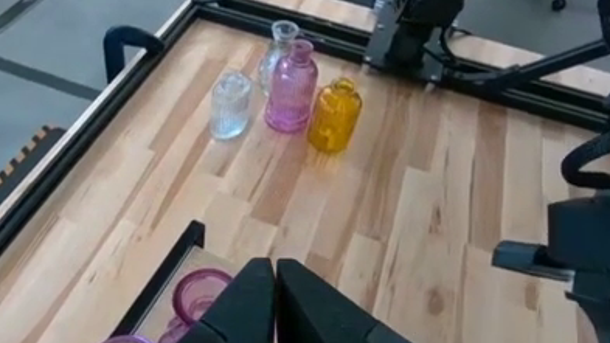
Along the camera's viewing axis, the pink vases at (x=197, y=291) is 26.5 centimetres out.
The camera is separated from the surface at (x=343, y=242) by 62.0 centimetres.
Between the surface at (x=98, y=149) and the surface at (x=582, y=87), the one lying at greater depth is the surface at (x=582, y=87).
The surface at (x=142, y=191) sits 61.4 centimetres from the camera.
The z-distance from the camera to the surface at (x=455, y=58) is 89.6 centimetres.
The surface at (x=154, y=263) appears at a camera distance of 55.2 centimetres.
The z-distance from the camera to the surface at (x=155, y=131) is 69.0 centimetres.
